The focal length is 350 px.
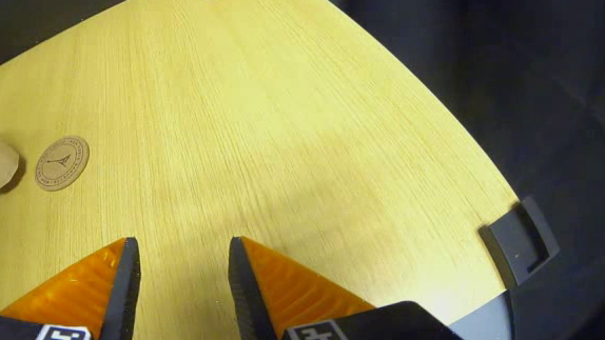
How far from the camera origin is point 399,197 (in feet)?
0.96

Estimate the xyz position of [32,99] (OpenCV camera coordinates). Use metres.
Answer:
(-0.465, -0.124, 0.438)

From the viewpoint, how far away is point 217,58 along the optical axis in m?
0.41

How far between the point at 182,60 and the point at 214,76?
7.2 centimetres

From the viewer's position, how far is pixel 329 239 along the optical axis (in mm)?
284

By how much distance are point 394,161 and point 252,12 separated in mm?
337

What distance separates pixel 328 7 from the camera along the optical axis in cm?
43.6

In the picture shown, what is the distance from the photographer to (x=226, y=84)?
388mm

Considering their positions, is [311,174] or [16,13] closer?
[311,174]

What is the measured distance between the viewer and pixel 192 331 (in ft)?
0.82

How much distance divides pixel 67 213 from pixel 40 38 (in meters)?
0.54

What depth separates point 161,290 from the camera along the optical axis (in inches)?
10.71

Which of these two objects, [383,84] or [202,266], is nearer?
[202,266]

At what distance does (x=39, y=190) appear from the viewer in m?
0.34

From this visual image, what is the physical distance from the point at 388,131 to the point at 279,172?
115 mm

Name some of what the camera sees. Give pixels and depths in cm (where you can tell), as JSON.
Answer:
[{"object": "coaster", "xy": [61, 162], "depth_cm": 35.8}, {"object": "black clamp", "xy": [522, 241]}]

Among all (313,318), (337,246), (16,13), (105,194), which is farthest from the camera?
(16,13)

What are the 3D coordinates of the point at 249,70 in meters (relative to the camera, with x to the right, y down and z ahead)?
(-0.062, -0.138, 0.395)
